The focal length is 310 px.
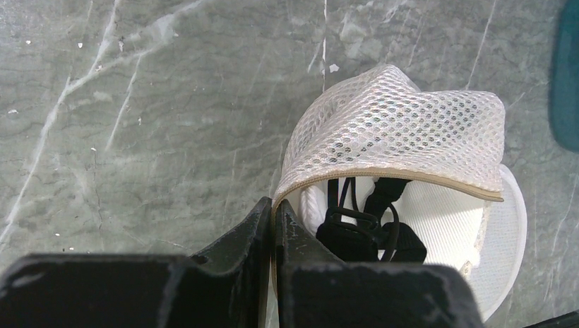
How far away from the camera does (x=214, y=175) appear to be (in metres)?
0.199

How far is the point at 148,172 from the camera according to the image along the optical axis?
0.183 meters

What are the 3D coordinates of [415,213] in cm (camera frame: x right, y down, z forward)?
(8.9, 3.5, 21.6)

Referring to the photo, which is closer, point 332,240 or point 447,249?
point 332,240

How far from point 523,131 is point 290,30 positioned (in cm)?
28.9

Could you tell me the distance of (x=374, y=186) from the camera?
0.216 m

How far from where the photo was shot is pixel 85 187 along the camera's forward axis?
0.557 ft

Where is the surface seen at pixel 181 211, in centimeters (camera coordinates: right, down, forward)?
(-6.8, 3.0, 19.1)

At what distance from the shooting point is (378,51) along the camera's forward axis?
0.825 feet

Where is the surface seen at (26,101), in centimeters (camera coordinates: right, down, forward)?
(-13.8, -3.3, 15.8)

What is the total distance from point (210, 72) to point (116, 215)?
0.104m

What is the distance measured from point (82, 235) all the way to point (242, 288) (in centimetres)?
15.7

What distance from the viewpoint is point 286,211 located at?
0.119 m

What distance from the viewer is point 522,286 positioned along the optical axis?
0.341m

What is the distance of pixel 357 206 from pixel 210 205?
99 millimetres

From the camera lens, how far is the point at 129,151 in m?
0.179

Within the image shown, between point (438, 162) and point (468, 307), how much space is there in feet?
0.417

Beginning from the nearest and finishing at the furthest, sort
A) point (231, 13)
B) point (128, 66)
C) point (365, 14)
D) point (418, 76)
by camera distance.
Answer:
point (128, 66) → point (231, 13) → point (365, 14) → point (418, 76)

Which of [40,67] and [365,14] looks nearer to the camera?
[40,67]

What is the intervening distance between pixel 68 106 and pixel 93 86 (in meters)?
0.017

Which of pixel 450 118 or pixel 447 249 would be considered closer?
pixel 450 118

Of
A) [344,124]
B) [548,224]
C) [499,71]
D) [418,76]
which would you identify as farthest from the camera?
[548,224]

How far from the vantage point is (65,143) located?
6.51 inches
